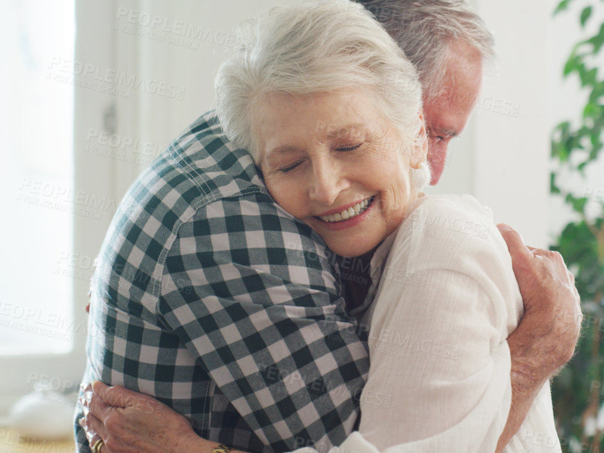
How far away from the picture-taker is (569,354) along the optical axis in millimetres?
996

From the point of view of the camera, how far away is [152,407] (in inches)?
37.6

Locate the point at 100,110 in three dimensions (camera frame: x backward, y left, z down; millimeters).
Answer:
(-2444, 599, -346)

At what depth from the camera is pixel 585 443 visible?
1.89 m

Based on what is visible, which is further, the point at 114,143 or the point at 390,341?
the point at 114,143

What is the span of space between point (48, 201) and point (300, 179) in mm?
1670

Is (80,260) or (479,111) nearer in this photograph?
(479,111)

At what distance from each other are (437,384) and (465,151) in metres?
1.16

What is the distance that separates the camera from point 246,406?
88 centimetres

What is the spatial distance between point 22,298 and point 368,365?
1809 mm

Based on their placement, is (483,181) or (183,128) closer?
(483,181)

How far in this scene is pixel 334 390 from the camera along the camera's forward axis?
2.82 feet

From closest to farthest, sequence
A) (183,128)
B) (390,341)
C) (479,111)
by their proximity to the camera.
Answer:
(390,341) → (479,111) → (183,128)

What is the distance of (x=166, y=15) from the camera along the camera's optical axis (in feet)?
7.82

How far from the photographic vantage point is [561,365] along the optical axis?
996mm

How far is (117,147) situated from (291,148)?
1623 mm

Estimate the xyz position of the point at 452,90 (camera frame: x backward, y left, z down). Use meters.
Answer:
(-1.25, -0.24, -0.22)

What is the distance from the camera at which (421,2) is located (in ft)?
3.95

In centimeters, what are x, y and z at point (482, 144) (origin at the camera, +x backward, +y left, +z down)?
(-184, -43, -20)

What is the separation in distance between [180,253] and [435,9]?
591 mm

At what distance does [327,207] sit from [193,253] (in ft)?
0.56

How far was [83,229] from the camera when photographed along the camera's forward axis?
2.46 meters

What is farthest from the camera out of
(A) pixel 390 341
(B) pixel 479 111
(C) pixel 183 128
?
(C) pixel 183 128
